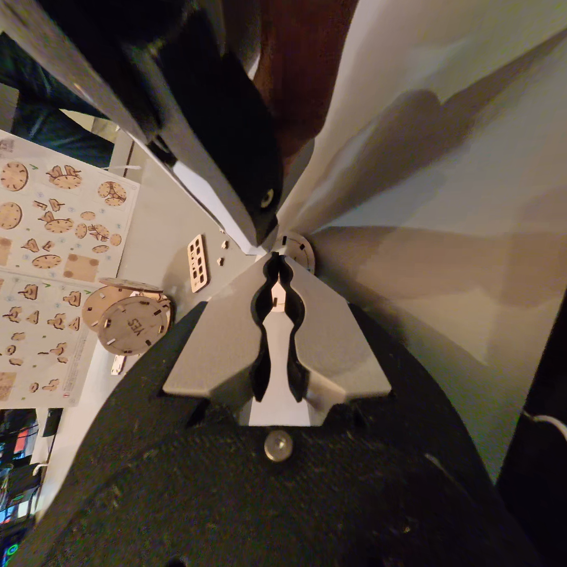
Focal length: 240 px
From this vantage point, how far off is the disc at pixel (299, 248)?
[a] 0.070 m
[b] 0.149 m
[b] 0.149 m
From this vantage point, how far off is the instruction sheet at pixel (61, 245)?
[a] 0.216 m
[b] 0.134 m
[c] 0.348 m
[c] 0.348 m
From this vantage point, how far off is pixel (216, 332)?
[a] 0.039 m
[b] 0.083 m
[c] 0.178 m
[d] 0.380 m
[b] 0.083 m
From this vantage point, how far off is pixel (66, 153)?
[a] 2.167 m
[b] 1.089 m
[b] 1.089 m
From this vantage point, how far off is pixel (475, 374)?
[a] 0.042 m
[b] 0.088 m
[b] 0.088 m
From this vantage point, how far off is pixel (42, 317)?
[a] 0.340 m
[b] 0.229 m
[a] 0.340 m
